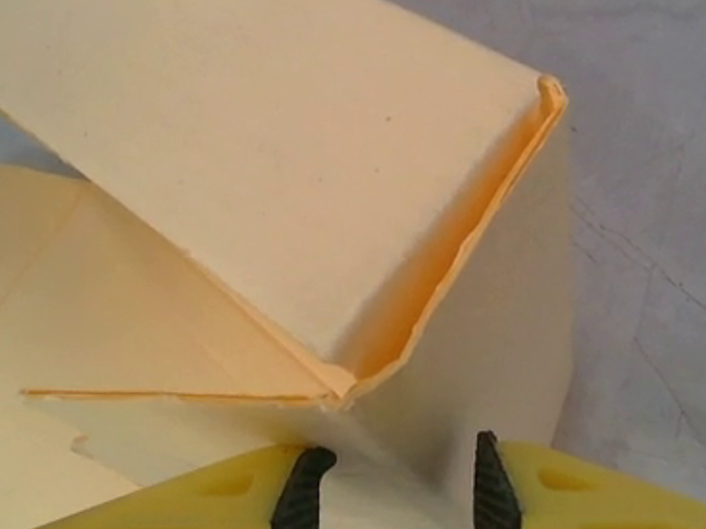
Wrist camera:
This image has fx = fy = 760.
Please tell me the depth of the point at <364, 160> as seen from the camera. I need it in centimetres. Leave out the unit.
8.1
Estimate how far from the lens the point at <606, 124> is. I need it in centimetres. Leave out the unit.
18.1
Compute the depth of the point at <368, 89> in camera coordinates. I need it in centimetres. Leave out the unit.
8.4
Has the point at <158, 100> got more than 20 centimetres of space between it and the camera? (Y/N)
N
